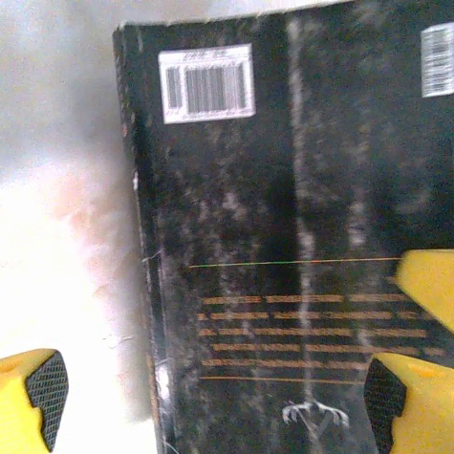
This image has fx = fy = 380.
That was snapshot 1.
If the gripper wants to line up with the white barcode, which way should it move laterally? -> right
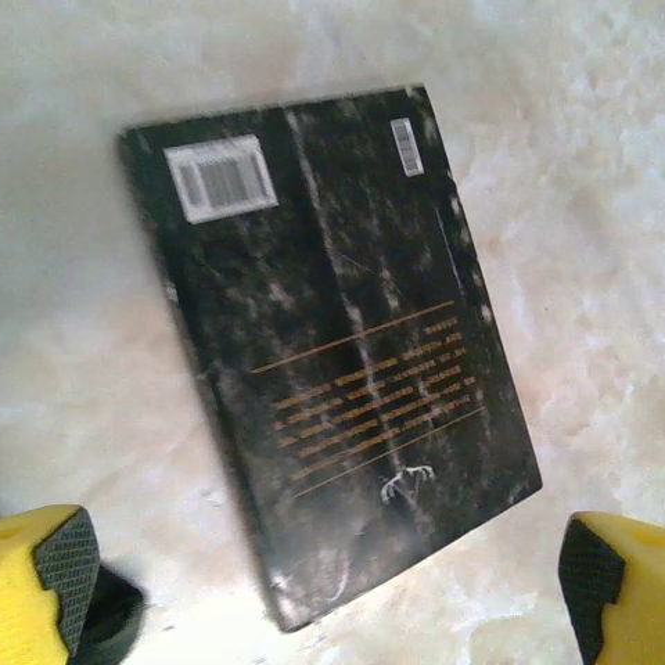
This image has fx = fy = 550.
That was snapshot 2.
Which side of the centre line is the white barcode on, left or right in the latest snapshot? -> left
